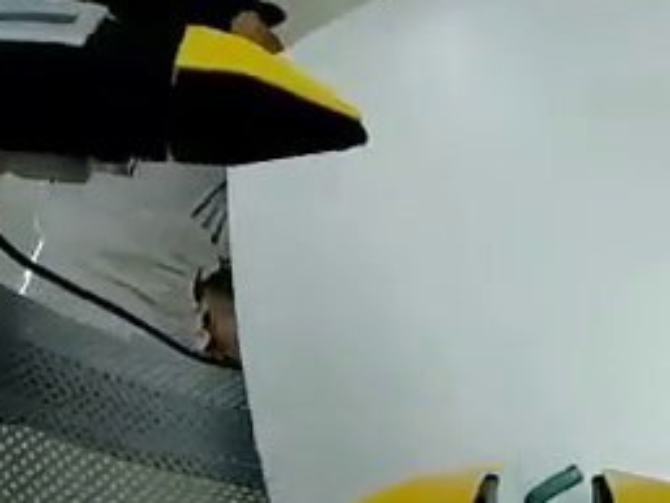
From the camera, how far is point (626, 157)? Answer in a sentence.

From the viewpoint of this photo, point (626, 157) is 192 mm away.

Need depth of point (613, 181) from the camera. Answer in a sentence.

From where the picture was taken, point (613, 181) is about 189 mm away.

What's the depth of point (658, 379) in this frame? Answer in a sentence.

From the viewpoint of this photo, point (658, 379) is 137 mm away.

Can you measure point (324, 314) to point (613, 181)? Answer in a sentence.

Point (613, 181) lies at a distance from point (324, 314) of about 127 mm.

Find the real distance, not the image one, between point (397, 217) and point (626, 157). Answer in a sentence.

The distance from point (397, 217) to point (626, 157) is 101 mm.

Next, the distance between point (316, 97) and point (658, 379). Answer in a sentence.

The 3D distance between point (316, 97) and point (658, 379) comes to 122 mm.

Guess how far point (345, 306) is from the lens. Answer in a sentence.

Point (345, 306) has a depth from the camera of 223 mm.

